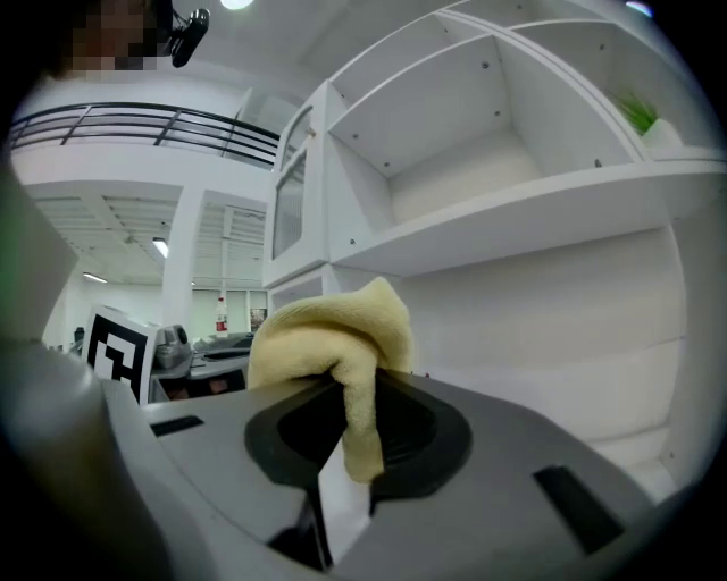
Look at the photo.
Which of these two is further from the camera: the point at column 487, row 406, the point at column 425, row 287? the point at column 425, row 287
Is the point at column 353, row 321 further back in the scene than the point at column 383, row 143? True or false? false
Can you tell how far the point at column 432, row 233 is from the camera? 18 cm
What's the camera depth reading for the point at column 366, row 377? 9 cm
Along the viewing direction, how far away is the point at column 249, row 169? 145 cm
